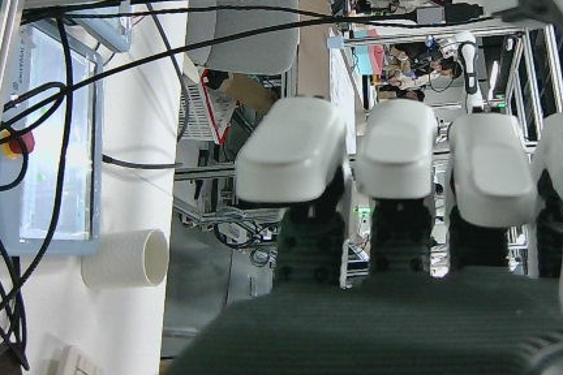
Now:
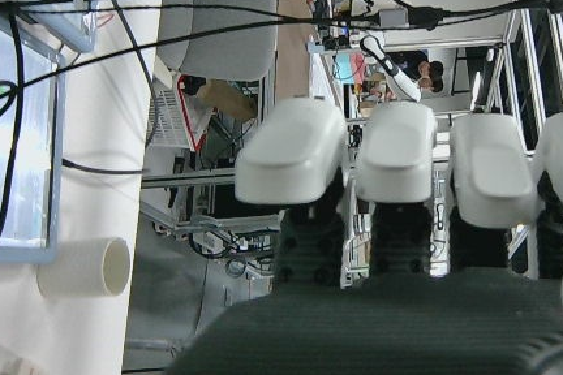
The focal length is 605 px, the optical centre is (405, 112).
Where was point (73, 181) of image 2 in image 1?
[112, 176]
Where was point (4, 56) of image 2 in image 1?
[45, 58]
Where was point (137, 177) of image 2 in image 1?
[170, 171]
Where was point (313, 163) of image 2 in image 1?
moved
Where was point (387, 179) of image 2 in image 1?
moved
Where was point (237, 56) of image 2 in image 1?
[261, 51]
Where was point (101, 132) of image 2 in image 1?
[135, 128]
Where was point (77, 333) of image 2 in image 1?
[119, 322]
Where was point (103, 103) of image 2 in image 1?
[137, 100]
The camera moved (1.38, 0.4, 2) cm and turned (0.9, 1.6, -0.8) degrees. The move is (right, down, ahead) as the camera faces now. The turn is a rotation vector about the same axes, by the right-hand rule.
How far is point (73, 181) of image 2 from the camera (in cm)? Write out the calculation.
In image 1: (112, 176)
Lens distortion: small
With the camera's turn undone = (112, 176) rotated by (-0.9, -1.6, 0.8) degrees = (89, 182)
Shift in x = 89 − 73 = 16 px
Pixels from centre = 89 − 405 = -316 px
Depth = (focal length × move right − pixels from centre × move ahead) ÷ shift = (605 × 1.38 − (-316) × 2) ÷ 16 = (834.9 − (-632)) ÷ 16 = 1466.9 ÷ 16 = 91.7 cm
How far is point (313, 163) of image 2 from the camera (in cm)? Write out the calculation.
In image 1: it moved, so can't triangulate
Depth by eye ≈ 15.0 cm
